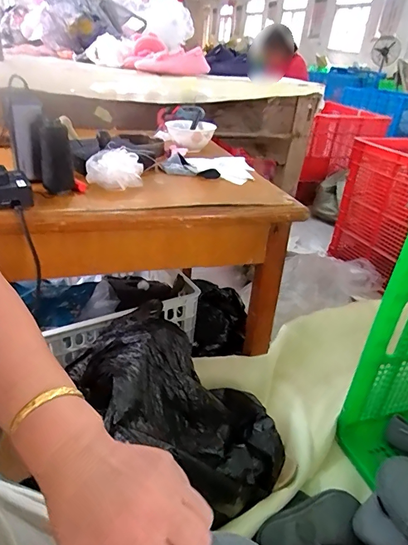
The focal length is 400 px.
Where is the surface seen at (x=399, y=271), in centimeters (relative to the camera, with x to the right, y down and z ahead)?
(37.6, -0.2, 77.3)

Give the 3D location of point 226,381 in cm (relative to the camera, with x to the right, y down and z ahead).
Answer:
(4.9, 23.6, 87.2)

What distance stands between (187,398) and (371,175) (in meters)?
1.289

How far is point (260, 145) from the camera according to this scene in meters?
1.349

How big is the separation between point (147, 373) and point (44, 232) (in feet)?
0.854

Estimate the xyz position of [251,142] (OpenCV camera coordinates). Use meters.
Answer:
(0.160, -0.443, 1.368)

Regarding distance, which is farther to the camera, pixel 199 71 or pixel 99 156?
pixel 199 71

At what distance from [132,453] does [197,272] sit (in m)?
1.382

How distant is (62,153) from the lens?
63.7 centimetres

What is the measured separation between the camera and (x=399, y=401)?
96.9 centimetres

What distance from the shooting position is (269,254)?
0.770 m

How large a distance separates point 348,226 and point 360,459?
1.042 metres

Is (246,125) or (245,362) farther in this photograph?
(246,125)

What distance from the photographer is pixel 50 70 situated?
1570 millimetres

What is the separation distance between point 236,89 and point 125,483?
129.5 centimetres

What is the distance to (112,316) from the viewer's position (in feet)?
2.991

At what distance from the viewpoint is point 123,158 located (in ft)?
2.318

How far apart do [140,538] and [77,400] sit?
0.121 m

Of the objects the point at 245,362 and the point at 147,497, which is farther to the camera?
the point at 245,362

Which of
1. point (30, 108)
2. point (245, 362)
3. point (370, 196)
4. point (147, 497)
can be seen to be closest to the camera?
point (147, 497)

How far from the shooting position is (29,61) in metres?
1.568

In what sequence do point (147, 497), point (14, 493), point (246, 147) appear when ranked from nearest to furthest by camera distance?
point (147, 497), point (14, 493), point (246, 147)

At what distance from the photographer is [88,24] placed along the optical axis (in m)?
1.521
